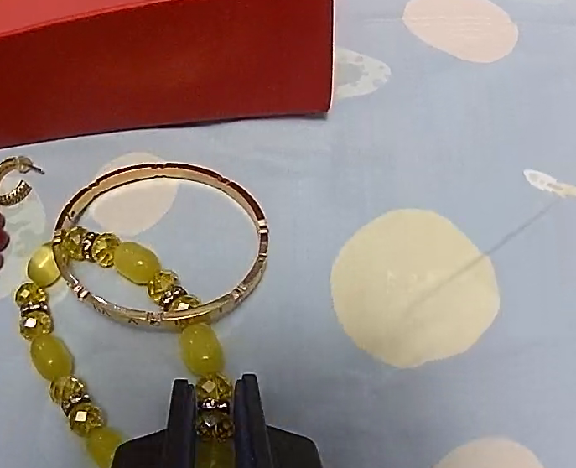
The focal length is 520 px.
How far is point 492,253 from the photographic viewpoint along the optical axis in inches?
5.49

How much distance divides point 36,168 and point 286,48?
0.297 ft

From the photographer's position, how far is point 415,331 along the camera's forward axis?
129mm

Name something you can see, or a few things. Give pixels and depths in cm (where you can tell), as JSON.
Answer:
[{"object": "red box", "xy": [77, 99], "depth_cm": 14.8}, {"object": "gold bangle", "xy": [161, 252]}, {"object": "gold hoop earring", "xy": [11, 185]}, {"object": "yellow bead bracelet", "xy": [52, 351]}]

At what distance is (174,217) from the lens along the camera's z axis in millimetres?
149

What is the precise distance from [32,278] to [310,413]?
0.289 ft

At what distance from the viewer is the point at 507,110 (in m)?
0.166

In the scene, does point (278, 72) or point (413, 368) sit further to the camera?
point (278, 72)

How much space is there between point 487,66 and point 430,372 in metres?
0.116

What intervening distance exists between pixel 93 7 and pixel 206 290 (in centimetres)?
14.9

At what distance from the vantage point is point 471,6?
19.6 centimetres

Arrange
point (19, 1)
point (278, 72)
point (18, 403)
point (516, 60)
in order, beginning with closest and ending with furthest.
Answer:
point (18, 403), point (278, 72), point (516, 60), point (19, 1)

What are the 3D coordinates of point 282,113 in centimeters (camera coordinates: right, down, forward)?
(-0.1, -3.8, 16.2)

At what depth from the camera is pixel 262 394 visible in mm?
123

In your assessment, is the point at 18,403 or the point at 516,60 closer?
the point at 18,403

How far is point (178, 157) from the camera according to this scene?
16.0cm

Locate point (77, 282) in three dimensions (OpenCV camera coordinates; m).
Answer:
(-0.059, 0.013, 0.138)

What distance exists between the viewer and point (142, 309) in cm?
13.5
